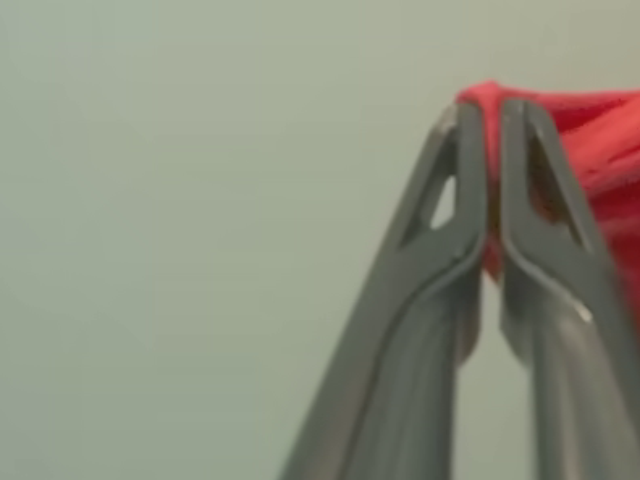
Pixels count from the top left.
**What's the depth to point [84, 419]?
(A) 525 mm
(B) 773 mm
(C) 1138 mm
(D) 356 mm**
(A)

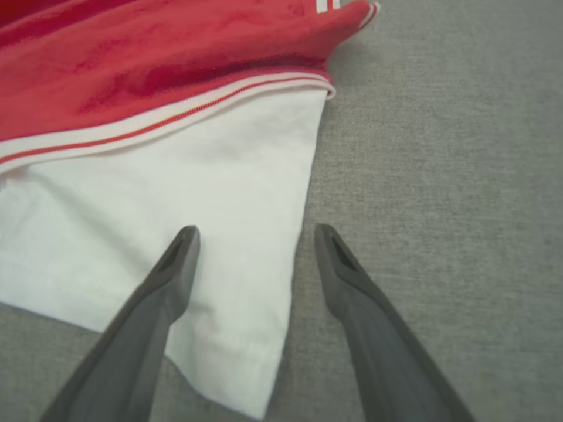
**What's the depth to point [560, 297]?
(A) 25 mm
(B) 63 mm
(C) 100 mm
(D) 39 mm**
(C)

